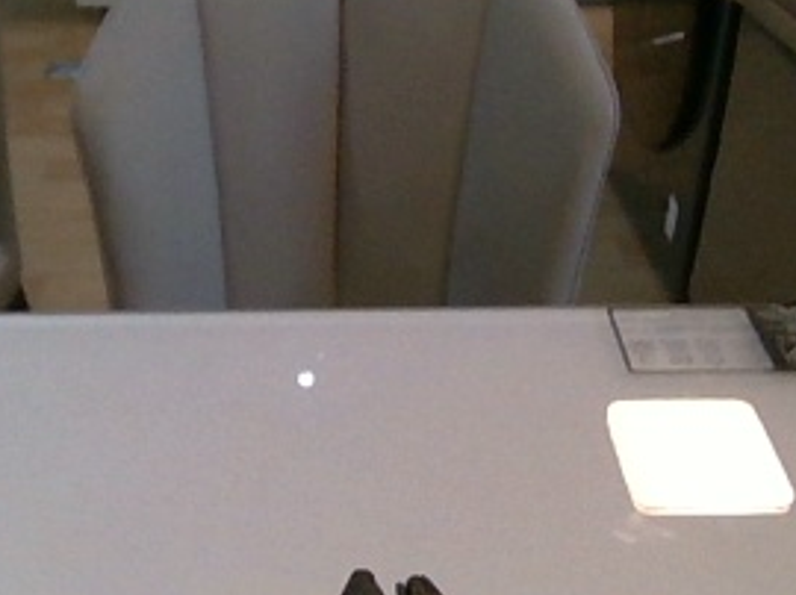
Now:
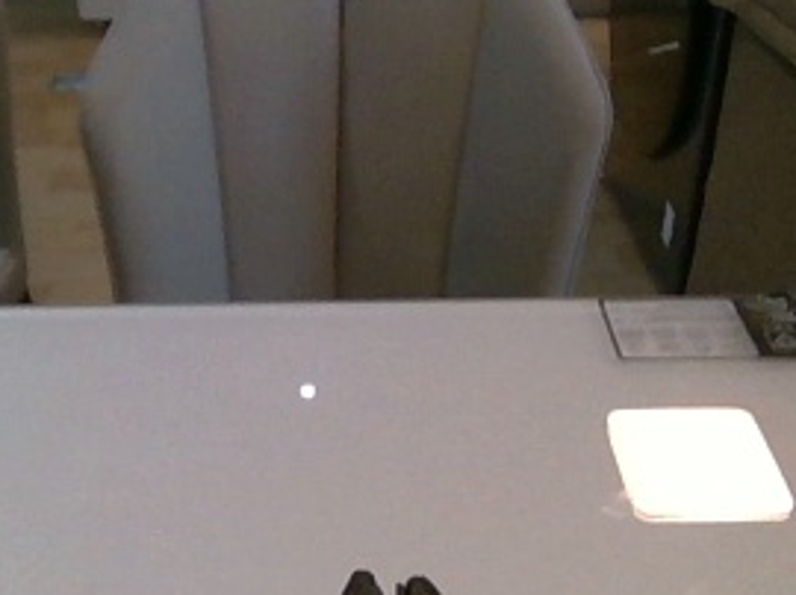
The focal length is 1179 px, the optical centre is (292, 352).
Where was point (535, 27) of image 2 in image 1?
[541, 22]
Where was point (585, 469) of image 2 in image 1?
[593, 480]
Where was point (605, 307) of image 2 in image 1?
[614, 317]
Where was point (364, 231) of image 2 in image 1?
[364, 227]
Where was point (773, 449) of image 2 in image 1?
[787, 465]
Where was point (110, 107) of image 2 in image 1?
[104, 103]
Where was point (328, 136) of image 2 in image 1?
[328, 133]
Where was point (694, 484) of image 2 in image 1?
[706, 500]
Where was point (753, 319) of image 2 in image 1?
[767, 330]
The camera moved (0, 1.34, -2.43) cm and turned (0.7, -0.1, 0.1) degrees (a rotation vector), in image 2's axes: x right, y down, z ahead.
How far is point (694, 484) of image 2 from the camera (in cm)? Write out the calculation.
Match in image 1: (706, 500)
Lens distortion: small
Without the rotation = (706, 500) rotated by (-0.7, 0.1, -0.1) degrees = (709, 514)
Parallax in y = 514 - 484 = 30 px
Pixels from centre = 514 - 352 = 162 px
Depth = (focal length · move down - pixels from centre · move ahead) / parallax = (1179 · 1.34 - 162 · (-2.43)) / 30 = (1579.86 - (-393.66)) / 30 = 1973.52 / 30 = 65.8 cm
